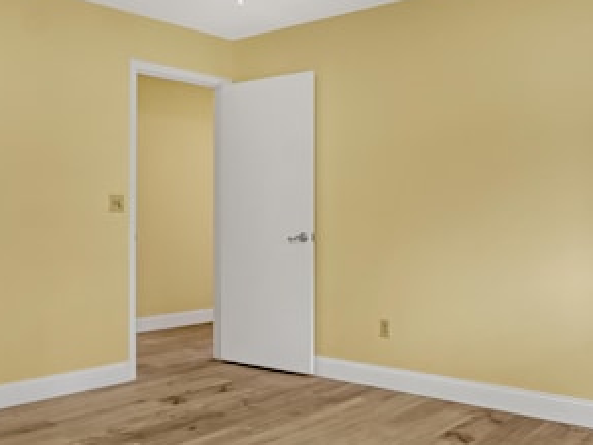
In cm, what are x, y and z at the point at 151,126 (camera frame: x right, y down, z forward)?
(-140, -92, 635)

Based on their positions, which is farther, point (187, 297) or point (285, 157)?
point (187, 297)

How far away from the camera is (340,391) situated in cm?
432

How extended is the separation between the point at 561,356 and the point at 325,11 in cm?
262

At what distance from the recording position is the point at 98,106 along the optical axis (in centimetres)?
432

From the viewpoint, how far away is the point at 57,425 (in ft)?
11.7

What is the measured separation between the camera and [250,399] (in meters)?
4.11

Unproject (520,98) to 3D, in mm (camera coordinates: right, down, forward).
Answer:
(1275, -710, 3811)

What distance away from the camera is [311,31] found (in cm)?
476

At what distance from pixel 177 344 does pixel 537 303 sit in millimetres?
3160

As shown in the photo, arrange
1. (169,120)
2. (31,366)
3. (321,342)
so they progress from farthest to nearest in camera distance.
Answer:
(169,120)
(321,342)
(31,366)

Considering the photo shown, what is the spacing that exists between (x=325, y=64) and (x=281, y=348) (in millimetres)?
2056

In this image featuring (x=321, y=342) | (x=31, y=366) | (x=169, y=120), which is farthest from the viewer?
(x=169, y=120)

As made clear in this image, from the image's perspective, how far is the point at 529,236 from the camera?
3802 mm

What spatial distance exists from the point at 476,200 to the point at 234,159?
194 cm

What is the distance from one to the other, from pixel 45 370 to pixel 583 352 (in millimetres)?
3089

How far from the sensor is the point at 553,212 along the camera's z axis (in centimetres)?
371

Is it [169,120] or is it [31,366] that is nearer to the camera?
[31,366]

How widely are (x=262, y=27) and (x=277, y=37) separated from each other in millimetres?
137

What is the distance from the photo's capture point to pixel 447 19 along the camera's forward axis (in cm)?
409

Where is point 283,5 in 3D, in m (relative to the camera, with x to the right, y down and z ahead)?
(-0.09, -1.44, 4.35)

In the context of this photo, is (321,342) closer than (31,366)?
No

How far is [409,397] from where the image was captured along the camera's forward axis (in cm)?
419
